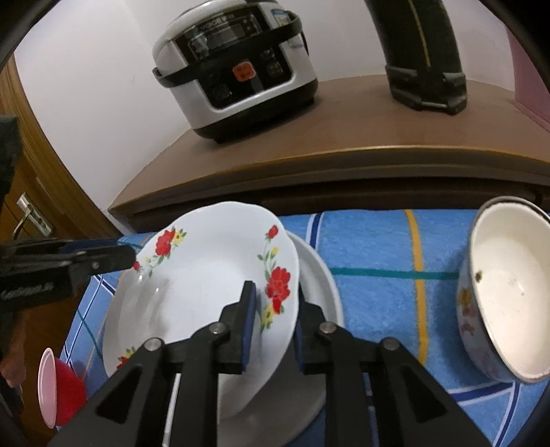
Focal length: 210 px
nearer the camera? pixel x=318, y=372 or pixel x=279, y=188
pixel x=318, y=372
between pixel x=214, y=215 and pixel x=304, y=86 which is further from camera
pixel x=304, y=86
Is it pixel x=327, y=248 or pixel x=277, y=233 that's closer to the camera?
pixel x=277, y=233
